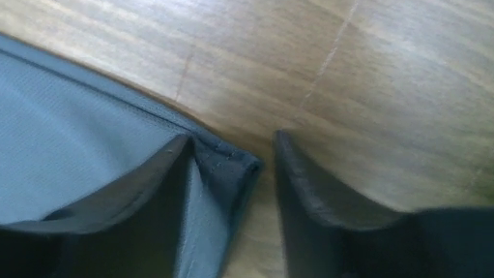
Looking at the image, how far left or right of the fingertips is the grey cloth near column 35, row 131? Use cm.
That's 9.0 cm to the left.
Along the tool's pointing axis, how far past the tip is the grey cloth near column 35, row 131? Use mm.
Around 16 mm forward.
